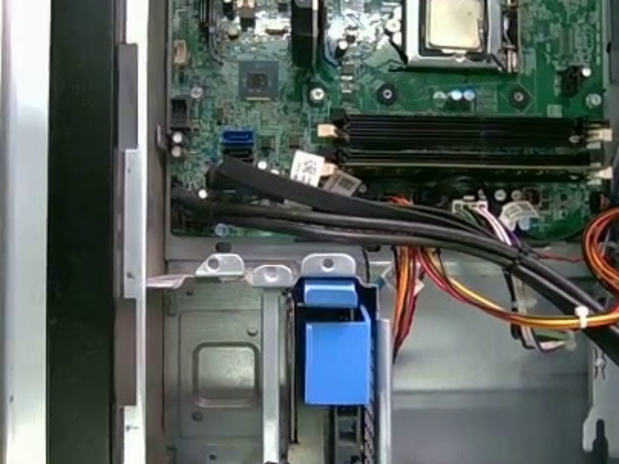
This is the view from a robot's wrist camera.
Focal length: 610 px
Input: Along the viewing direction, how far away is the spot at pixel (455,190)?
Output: 12.8 inches.
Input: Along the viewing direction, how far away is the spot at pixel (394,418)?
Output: 13.6 inches.
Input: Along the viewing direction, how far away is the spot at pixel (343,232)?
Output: 10.4 inches.
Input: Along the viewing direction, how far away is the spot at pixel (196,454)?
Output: 13.3 inches.
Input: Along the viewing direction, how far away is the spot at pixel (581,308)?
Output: 10.0 inches.
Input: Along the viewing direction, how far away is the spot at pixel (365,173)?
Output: 12.8 inches.
